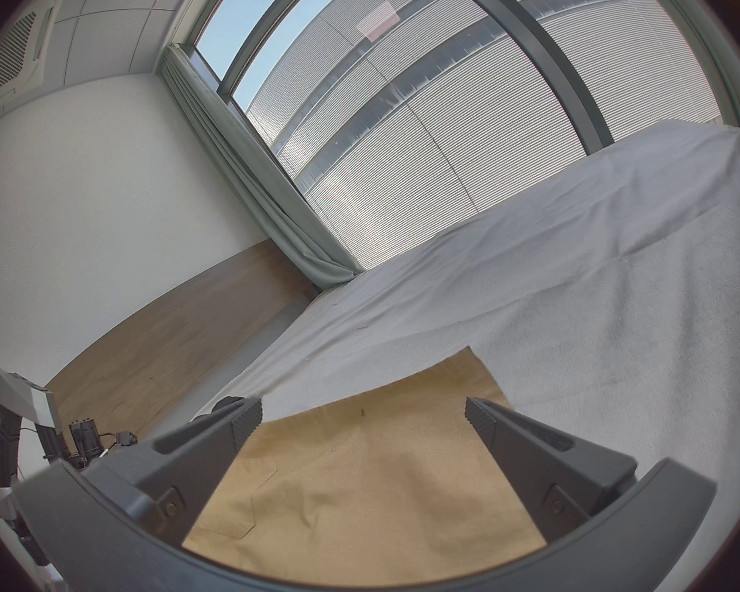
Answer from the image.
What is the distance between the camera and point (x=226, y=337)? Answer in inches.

34.4

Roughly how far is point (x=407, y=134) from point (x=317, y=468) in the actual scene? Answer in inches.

44.5

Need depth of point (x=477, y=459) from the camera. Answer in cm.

12.7

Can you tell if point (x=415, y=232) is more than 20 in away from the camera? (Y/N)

Y

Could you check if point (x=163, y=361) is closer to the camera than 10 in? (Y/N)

N

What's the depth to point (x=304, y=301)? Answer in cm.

125.4

